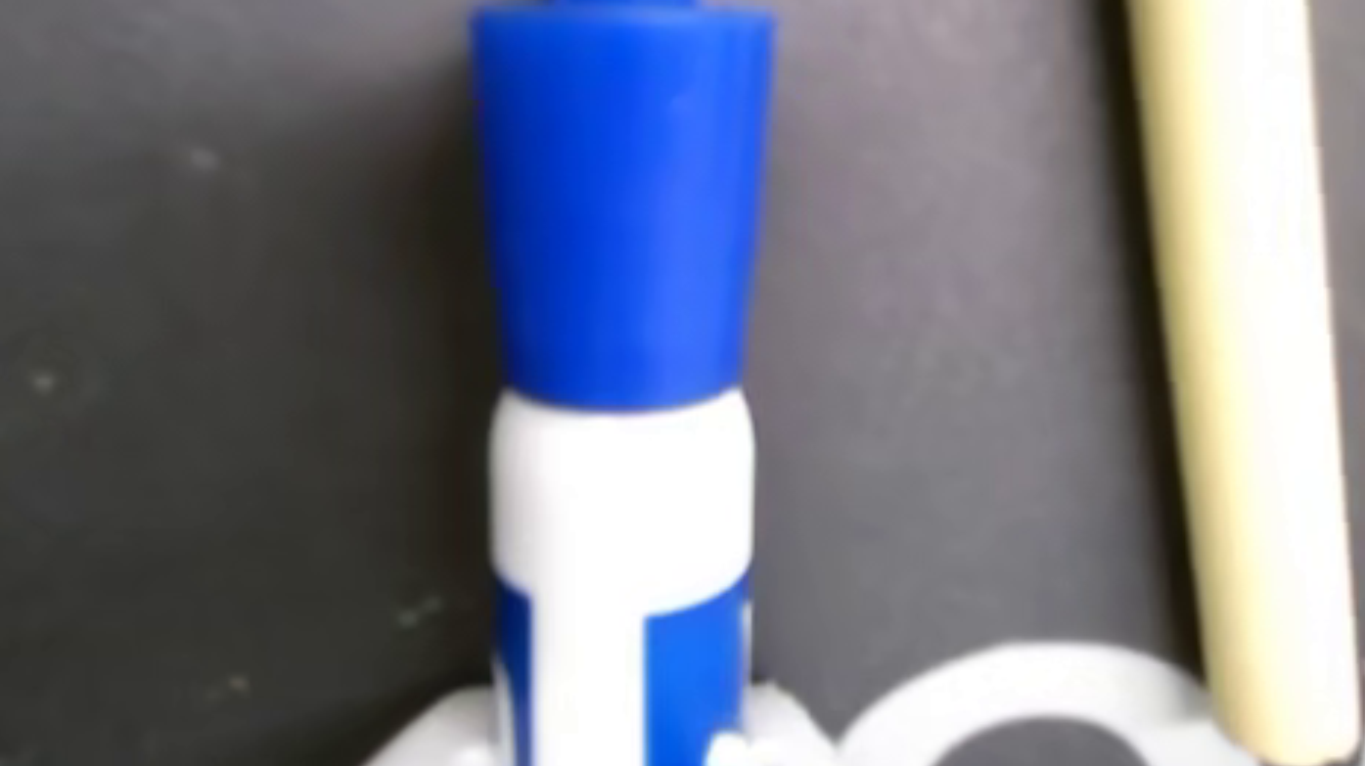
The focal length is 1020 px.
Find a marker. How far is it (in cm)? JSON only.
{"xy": [623, 92], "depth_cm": 5.0}
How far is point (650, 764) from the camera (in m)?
0.06
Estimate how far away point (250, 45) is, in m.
0.07
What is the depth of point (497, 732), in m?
0.07
